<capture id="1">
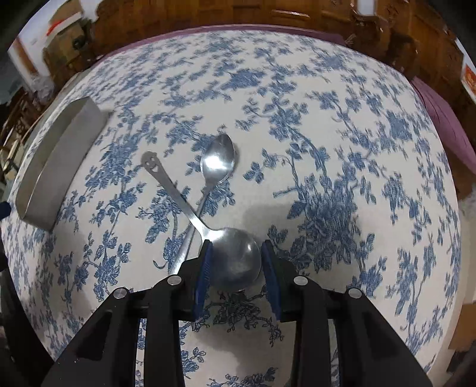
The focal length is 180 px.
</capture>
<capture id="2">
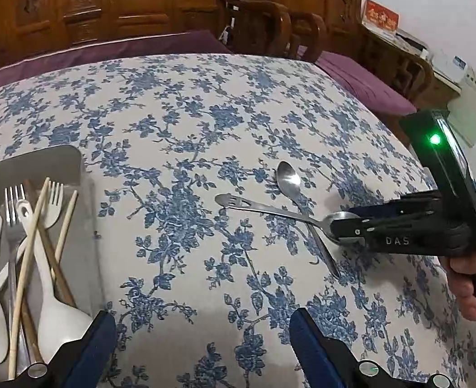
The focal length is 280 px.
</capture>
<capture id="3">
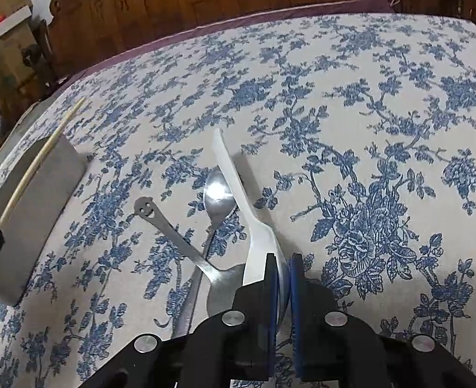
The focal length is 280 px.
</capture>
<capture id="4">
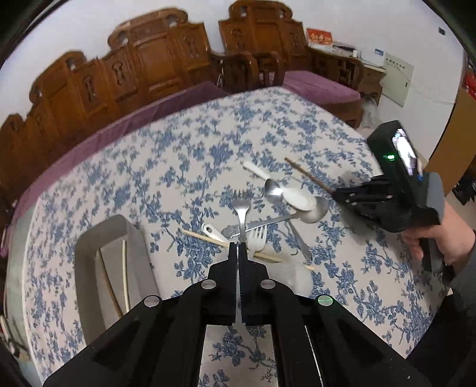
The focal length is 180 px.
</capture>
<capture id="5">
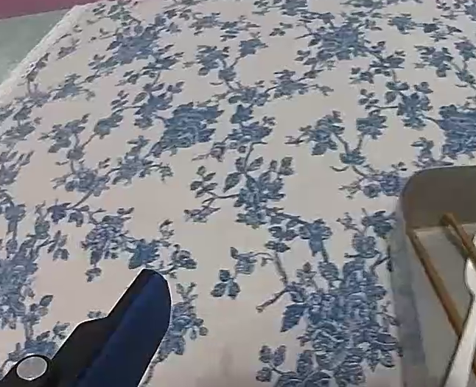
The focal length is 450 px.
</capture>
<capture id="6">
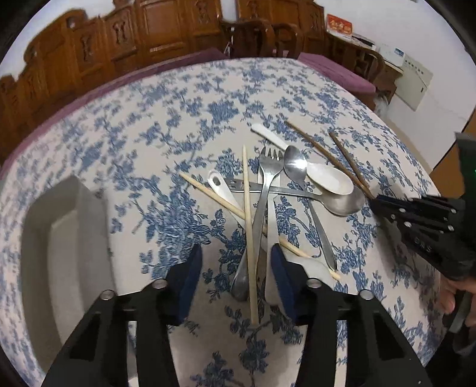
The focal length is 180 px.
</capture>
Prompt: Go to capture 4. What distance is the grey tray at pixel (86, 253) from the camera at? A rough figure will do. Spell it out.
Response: Twenty-three centimetres

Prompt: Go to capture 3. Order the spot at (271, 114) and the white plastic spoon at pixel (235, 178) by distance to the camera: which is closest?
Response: The white plastic spoon at pixel (235, 178)

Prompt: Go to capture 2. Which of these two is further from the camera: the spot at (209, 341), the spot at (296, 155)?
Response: The spot at (296, 155)

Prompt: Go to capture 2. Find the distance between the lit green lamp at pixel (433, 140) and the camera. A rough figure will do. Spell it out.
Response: Sixteen centimetres

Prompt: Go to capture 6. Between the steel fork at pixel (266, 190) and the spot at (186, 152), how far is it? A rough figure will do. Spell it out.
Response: Eleven centimetres

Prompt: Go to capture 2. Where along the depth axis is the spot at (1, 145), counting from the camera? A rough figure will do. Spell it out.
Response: Twenty-nine centimetres

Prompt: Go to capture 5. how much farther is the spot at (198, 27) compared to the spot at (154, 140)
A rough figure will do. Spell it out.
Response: Thirteen centimetres

